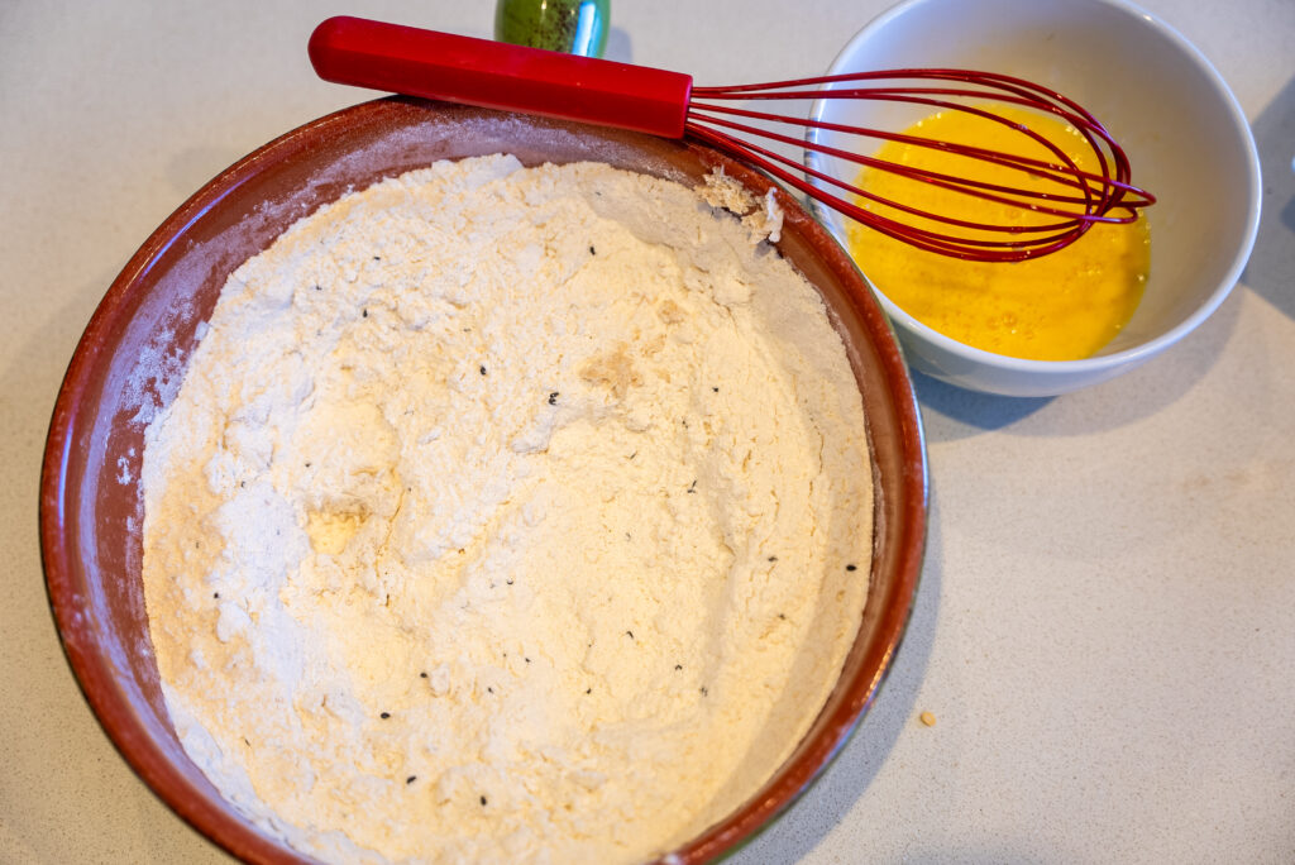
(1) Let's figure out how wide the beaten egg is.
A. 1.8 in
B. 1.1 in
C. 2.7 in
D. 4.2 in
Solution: D
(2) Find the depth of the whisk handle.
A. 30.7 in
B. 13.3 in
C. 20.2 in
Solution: B
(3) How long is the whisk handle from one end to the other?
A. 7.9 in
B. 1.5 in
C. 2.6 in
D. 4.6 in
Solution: D
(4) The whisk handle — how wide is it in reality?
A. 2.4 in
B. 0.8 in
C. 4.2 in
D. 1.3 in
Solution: B
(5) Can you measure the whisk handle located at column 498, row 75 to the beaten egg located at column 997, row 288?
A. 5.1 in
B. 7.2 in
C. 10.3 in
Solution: B
